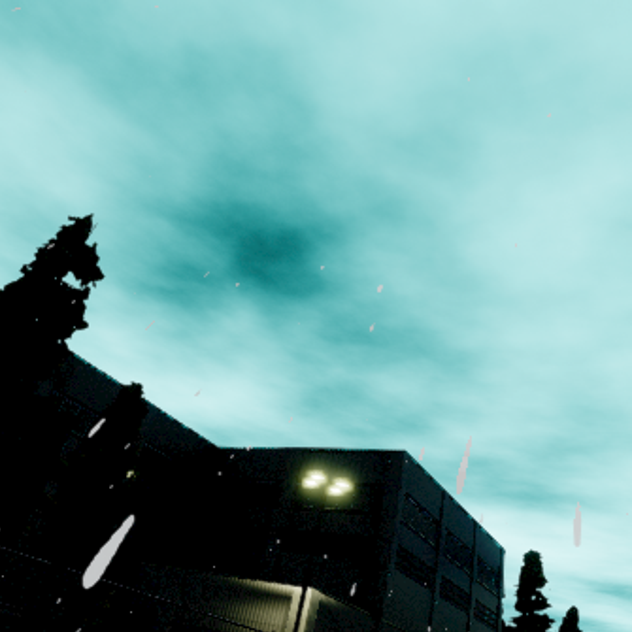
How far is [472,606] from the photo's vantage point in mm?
48534

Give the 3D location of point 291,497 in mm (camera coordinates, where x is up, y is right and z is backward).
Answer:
(-12820, -1439, -42871)

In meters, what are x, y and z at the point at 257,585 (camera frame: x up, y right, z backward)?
(-13.81, -2.75, -31.65)

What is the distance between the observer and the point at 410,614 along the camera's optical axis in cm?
3928

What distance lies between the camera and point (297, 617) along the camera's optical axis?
27.9 metres

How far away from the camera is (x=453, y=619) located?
1790 inches

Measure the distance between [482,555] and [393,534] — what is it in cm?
1891

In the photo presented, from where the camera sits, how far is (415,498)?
137ft

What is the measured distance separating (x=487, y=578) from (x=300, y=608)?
3158 cm

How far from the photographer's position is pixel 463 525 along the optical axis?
49.1m

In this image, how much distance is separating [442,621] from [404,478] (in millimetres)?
12029

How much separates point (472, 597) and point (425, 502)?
1189 centimetres

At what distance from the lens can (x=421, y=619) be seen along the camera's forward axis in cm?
4065

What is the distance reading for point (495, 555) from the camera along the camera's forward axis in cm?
5553

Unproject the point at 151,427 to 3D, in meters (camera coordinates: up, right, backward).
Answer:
(-8.03, -11.18, -43.61)

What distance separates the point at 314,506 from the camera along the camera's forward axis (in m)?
41.9
